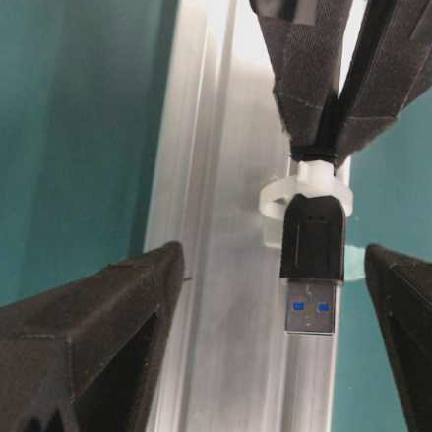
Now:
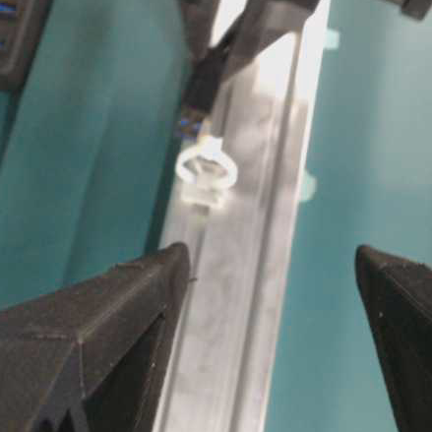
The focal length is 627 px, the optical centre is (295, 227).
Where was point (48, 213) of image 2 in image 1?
out of view
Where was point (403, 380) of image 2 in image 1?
on the gripper
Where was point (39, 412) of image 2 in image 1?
on the gripper
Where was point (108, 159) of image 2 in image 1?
out of view
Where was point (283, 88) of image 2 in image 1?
[282, 419]
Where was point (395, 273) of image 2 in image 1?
on the gripper
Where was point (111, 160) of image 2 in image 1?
out of view
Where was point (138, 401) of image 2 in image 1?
on the gripper
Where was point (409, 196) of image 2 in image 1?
out of view
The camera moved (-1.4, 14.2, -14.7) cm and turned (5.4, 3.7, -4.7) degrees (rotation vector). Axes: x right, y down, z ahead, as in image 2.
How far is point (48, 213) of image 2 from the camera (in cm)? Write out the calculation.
Same point in image 1: out of view, so can't triangulate
Depth by eye ≈ 30.6 cm
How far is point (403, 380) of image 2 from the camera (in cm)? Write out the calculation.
Same point in image 1: it moves with the camera, so can't triangulate
Depth by eye ≈ 13.1 cm
